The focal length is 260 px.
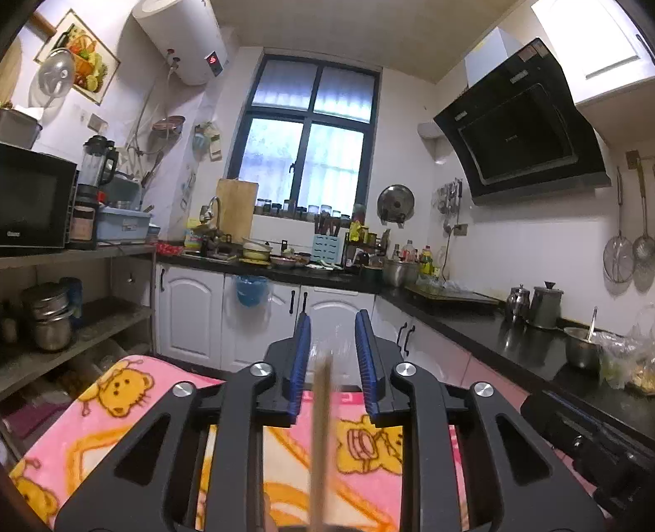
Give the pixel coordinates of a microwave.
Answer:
(30, 201)

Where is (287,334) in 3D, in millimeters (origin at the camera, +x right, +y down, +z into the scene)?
(-217, 372, 1355)

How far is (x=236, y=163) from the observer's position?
6.180ft

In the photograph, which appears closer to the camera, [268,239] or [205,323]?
[205,323]

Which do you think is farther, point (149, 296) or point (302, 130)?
point (302, 130)

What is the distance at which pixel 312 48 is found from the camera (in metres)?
1.726

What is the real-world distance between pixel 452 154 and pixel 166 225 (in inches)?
84.01

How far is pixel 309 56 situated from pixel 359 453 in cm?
273.1

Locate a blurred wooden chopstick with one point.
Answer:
(321, 446)

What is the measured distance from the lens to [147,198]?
1400mm

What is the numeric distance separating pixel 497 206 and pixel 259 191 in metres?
1.683

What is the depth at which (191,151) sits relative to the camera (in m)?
1.530

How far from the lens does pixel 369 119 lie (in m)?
2.000

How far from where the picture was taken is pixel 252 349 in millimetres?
1343

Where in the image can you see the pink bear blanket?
(100, 413)

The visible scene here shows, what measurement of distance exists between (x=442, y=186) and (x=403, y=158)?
1.315 feet

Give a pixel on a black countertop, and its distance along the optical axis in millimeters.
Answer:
[517,340], 551 millimeters

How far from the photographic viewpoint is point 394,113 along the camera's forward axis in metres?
1.898

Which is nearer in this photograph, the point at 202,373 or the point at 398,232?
the point at 202,373

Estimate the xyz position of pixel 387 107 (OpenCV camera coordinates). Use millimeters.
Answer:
(524, -1380, 1893)

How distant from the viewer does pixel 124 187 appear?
981 millimetres
